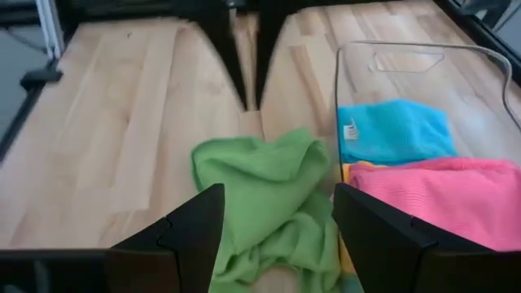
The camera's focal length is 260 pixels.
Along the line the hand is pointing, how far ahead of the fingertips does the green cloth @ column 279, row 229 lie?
4.5 inches
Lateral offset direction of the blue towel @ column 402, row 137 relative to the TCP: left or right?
right
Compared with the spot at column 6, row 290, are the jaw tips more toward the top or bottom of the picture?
top
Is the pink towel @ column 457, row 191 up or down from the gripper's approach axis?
down
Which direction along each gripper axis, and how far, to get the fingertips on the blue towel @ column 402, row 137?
right: 5.7 inches, down: 1.3 inches and forward: 6.9 inches
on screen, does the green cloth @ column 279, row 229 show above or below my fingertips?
below
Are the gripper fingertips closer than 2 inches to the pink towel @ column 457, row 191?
no
